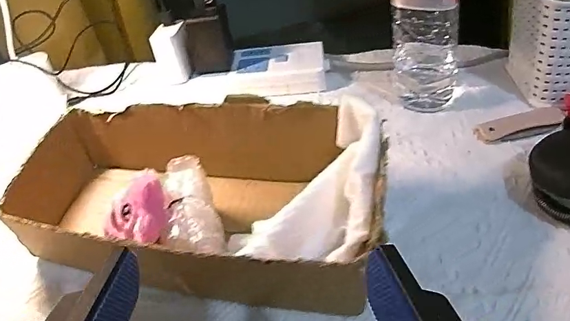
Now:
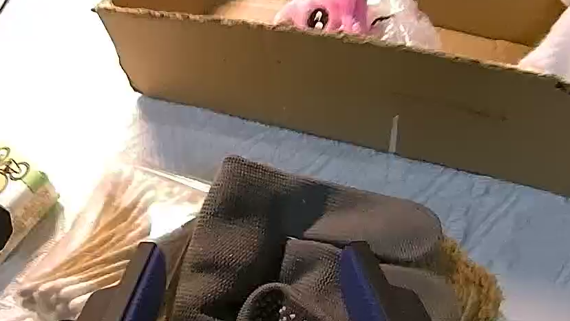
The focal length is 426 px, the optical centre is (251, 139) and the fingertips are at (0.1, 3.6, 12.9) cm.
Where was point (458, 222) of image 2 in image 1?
out of view
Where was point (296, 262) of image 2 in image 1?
out of view
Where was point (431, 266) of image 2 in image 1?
out of view
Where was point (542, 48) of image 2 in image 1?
[275, 216]
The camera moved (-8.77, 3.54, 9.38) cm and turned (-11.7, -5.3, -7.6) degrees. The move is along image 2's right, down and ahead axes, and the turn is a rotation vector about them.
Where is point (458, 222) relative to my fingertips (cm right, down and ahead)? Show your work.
Same point in image 1: out of view, so can't triangulate
Depth by eye: about 16.1 cm
Right of the camera: about 8.7 cm
Down from the camera: about 3.5 cm
From the fingertips = (right, down, depth) - fingertips = (8.7, 3.5, 16.1) - (0.1, 3.6, 12.9) = (8.6, -0.1, 3.2) cm
Would the fingertips close on that exact spot? no
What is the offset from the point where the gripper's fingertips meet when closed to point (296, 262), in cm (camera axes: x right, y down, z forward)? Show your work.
Same point in image 1: out of view, so can't triangulate
Depth by eye: about 12.9 cm
Right of the camera = (x - centre x) * depth / focal length = (296 - 251) * 12.9 / 426 = 1.4 cm
Down from the camera = (y - centre y) * depth / focal length = (262 - 139) * 12.9 / 426 = 3.7 cm
From the fingertips = (right, down, depth) - fingertips = (1.4, 3.7, 12.9) - (0.1, 3.6, 12.9) = (1.3, 0.1, 0.0) cm
Would the fingertips close on that exact spot? yes
